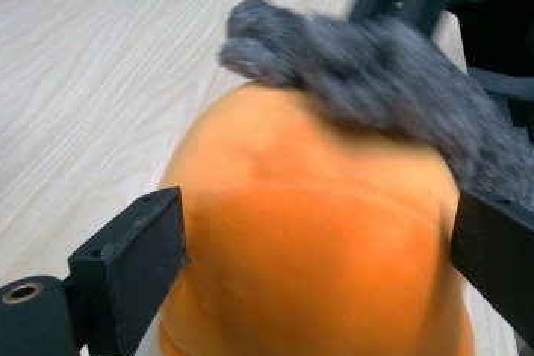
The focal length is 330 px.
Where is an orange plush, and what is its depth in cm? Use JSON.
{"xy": [318, 282], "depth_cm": 9.9}
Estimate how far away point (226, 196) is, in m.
0.093
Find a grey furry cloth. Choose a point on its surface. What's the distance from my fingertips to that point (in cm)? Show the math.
Where the fingertips would meet: pixel (316, 203), depth ≈ 11.4 cm
Grey furry cloth: pixel (386, 85), depth ≈ 10.7 cm
Ahead = object depth − fingertip depth = 10.7 − 11.4 = -0.7 cm
Right of the fingertips ≈ 2.2 cm
Down from the fingertips ≈ -3.9 cm
Total distance = √(ahead² + right² + down²) = √((-0.7)² + 2.2² + (-3.9)²) = 4.5 cm
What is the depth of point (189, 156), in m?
0.106
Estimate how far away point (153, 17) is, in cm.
35.9
